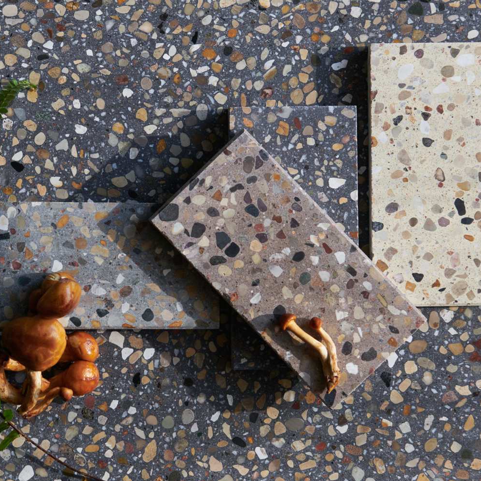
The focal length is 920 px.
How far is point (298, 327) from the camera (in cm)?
69.0
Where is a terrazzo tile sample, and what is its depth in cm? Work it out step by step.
Position in the image: (286, 263)
Endpoints: (193, 178), (388, 356)
Span in pixels = sqrt((388 - 193)^2 + (356 - 178)^2) = 264 px
True span ≈ 20.0 cm
Depth = focal length * true span / span in pixels = 920 * 20.0 / 264 = 69.7 cm
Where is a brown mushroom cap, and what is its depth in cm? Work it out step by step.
Position in the image: (34, 341)
Endpoints: (3, 334), (63, 348)
Span in pixels = sqrt((63 - 3)^2 + (348 - 334)^2) = 62 px
True span ≈ 4.6 cm
Depth = focal length * true span / span in pixels = 920 * 4.6 / 62 = 68.3 cm
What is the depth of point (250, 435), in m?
0.73
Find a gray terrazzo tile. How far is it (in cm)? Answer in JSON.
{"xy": [90, 256], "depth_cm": 70.7}
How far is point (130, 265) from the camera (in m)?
0.71
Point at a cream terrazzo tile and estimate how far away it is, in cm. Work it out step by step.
Position in the image: (436, 170)
Endpoints: (430, 45), (443, 304)
Span in pixels = sqrt((443 - 430)^2 + (304 - 45)^2) = 259 px
True span ≈ 20.2 cm
Depth = focal length * true span / span in pixels = 920 * 20.2 / 259 = 71.8 cm
